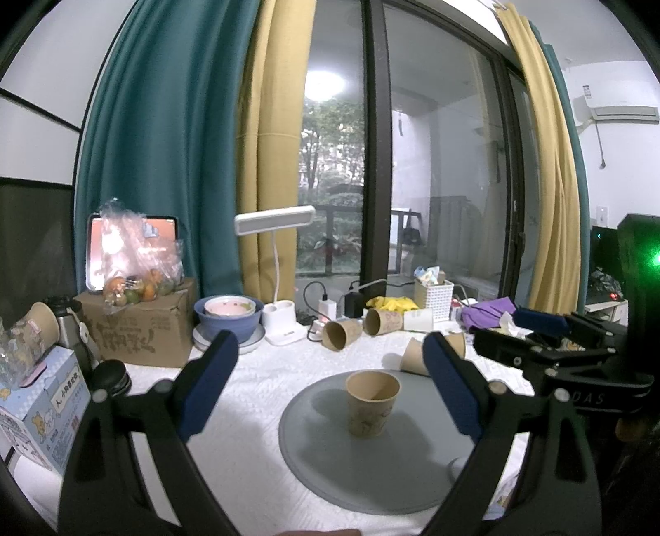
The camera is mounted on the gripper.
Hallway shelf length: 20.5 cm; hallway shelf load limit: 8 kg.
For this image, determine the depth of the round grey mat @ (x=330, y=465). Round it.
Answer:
~24 centimeters
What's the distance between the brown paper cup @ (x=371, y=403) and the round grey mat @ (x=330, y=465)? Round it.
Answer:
~10 centimeters
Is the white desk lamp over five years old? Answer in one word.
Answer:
Unknown
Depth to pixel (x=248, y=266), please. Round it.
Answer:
~60 centimeters
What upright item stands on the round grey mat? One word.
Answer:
Cup
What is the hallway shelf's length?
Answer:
The hallway shelf is 20.5 cm long.
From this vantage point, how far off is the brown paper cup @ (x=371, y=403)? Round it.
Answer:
~27 centimeters
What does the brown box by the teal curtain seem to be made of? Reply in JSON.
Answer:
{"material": "cardboard"}
